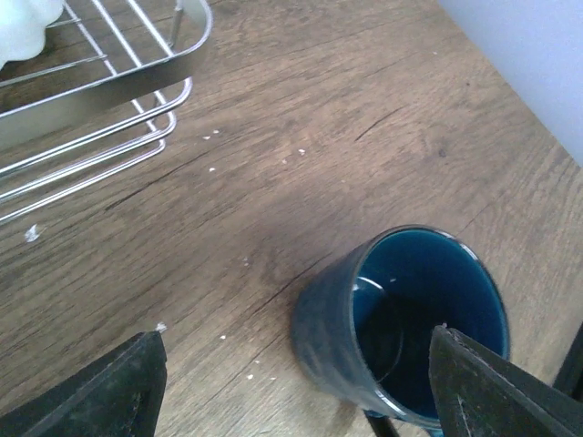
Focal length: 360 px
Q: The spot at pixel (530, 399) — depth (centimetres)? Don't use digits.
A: Six centimetres
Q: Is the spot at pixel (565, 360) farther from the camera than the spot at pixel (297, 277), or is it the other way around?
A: The spot at pixel (565, 360)
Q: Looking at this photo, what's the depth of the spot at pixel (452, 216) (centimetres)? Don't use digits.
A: Thirty centimetres
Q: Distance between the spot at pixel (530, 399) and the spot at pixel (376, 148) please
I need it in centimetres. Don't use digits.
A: Twenty-six centimetres
